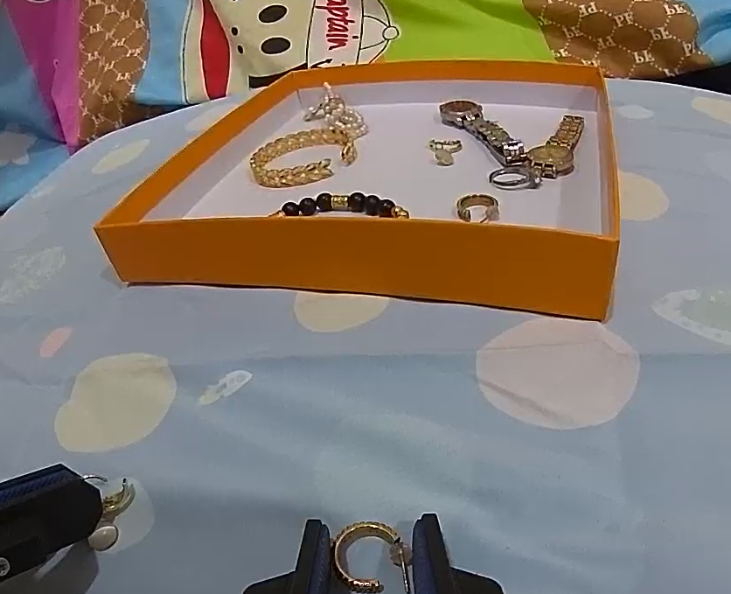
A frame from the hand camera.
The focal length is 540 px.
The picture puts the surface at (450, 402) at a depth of 15.0 cm.
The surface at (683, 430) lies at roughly 12.7 cm from the camera.
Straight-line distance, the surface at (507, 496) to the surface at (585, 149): 20.4 cm.
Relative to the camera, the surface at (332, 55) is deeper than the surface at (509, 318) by 30.1 cm.
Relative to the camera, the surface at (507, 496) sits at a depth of 12.4 cm.
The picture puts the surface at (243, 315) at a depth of 20.0 cm.
